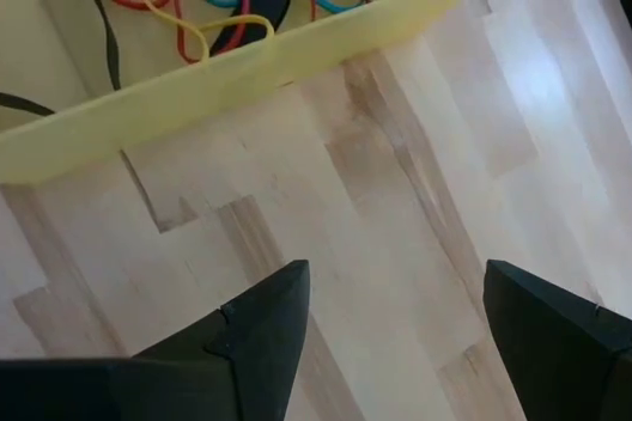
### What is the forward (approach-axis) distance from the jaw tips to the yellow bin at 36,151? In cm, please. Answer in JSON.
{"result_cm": 2.4}

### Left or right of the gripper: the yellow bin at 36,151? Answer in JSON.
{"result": "left"}

